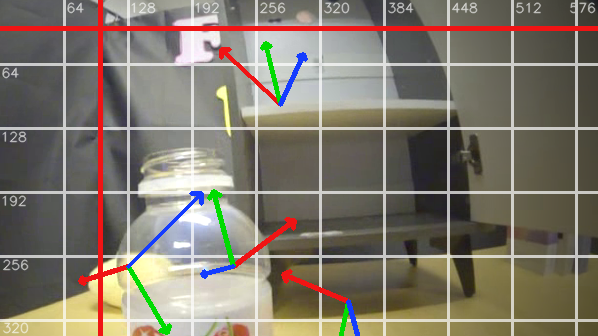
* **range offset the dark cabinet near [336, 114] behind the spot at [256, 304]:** 39.1 centimetres
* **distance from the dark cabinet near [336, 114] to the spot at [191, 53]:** 105.8 centimetres
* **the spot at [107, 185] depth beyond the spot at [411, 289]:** 45.0 centimetres
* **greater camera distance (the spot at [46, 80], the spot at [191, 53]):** the spot at [191, 53]
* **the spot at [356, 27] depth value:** 82.6 centimetres
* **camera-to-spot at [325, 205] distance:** 73.7 centimetres
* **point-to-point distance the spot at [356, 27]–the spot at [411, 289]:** 76.3 centimetres
